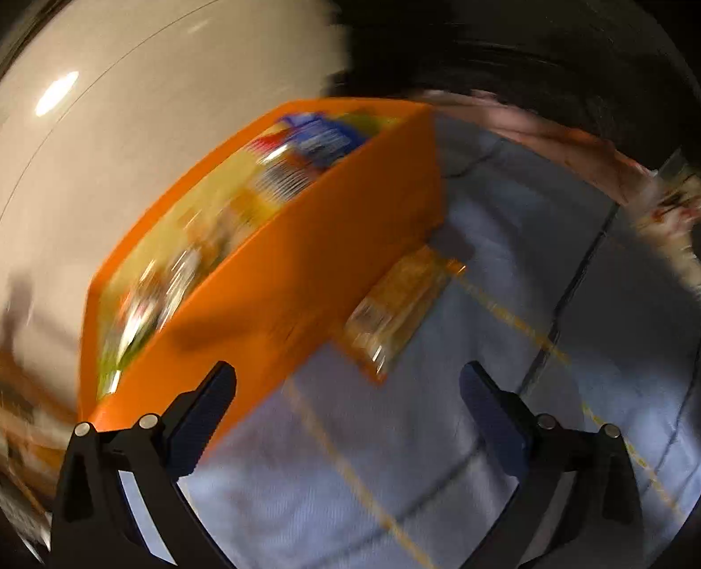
Operator: How far from the camera would you say the orange bin located at <307, 262> is in centimetres? Digits only.
Robot: 16.2
Operator: How far from the camera would you say the orange-yellow snack packet located at <399, 310> is in centimetres? Digits only.
Robot: 19.2
Operator: How far from the camera would you say the white wall located at <151, 128> is in centimetres? Digits only.
Robot: 27.8
Operator: How far from the camera would you say the pale blue cloth located at <425, 417> is in centimetres? Digits only.
Robot: 15.5
Operator: How far from the camera would you say the spot at pixel <308, 117> is in centimetres? Digits only.
Robot: 21.8
Operator: How far from the camera would you say the spot at pixel <290, 231> is in centimetres? Digits only.
Robot: 14.4
